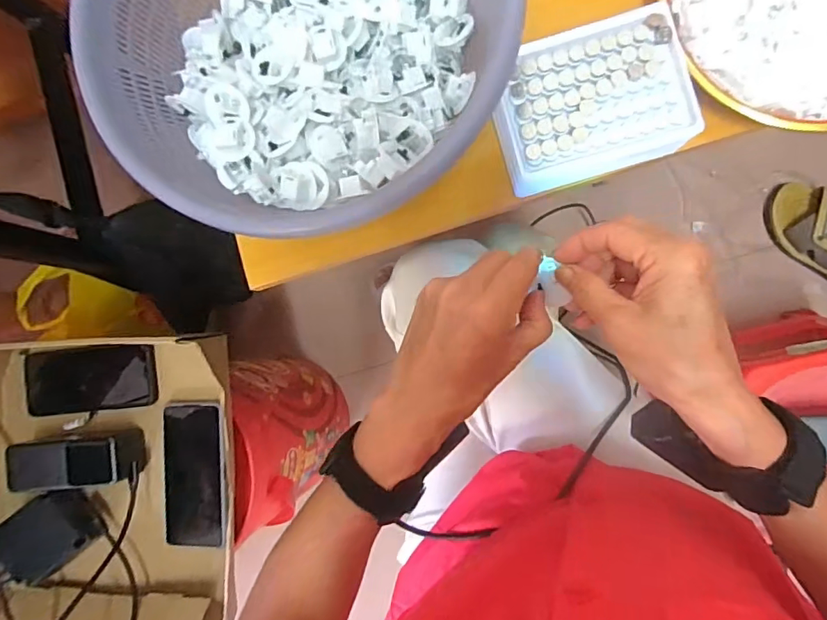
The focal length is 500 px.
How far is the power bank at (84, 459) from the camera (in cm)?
57.7
